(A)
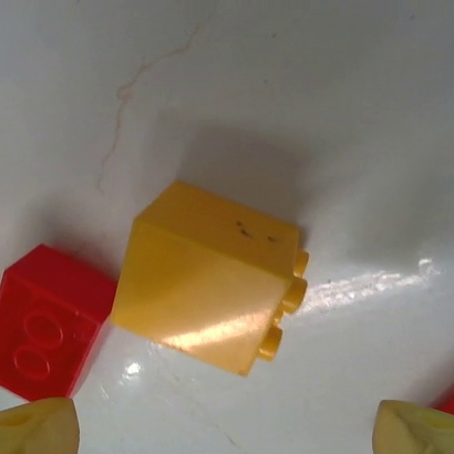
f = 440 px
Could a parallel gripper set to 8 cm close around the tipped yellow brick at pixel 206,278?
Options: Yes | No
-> Yes
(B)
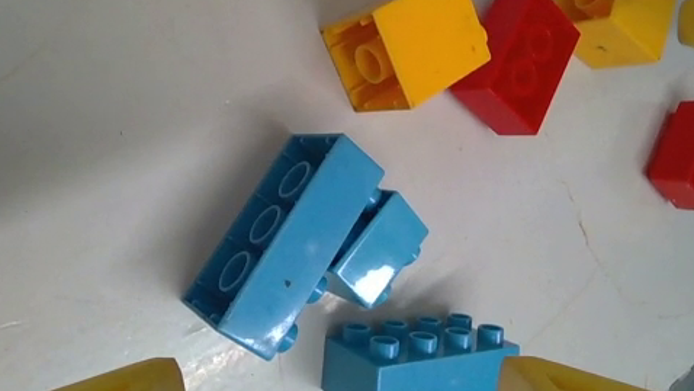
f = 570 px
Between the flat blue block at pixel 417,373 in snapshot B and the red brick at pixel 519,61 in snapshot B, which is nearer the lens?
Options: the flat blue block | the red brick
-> the flat blue block
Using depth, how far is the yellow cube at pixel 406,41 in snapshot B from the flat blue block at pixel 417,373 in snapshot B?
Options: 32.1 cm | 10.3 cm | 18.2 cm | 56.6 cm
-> 10.3 cm
